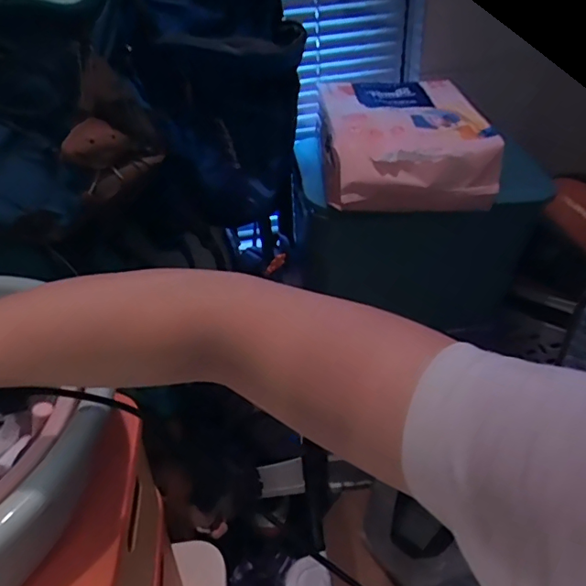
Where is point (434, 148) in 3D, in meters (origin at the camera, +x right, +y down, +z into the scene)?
(0.166, -0.169, 0.603)

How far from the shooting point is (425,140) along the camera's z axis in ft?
2.010

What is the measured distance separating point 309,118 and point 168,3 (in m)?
0.343

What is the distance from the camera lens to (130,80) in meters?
0.624

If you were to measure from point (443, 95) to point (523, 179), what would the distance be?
161mm

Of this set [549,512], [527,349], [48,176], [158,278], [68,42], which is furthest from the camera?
[527,349]

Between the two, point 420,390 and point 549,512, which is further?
point 420,390

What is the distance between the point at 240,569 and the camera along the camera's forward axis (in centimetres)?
110.0

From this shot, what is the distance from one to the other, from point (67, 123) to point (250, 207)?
9.65 inches

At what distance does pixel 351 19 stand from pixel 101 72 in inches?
14.02

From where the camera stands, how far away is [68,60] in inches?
21.80

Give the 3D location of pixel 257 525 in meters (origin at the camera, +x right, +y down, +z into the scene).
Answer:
(-0.075, 0.496, 1.098)

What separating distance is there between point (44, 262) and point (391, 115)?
47.3 cm

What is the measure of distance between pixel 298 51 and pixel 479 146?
25.2 cm

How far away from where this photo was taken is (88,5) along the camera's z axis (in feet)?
1.762

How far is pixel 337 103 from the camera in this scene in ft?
2.329

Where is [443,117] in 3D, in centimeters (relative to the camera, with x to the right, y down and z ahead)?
(19.2, -22.4, 65.6)

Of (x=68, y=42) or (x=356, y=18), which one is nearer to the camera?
(x=68, y=42)

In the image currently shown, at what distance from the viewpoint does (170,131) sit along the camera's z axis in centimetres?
63.4

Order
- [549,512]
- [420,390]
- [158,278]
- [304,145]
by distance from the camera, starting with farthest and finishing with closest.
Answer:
[304,145] > [158,278] > [420,390] > [549,512]

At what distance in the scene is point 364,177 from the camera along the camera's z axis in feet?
1.989

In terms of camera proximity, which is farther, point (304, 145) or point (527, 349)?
point (527, 349)

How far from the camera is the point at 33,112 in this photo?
1.950 ft
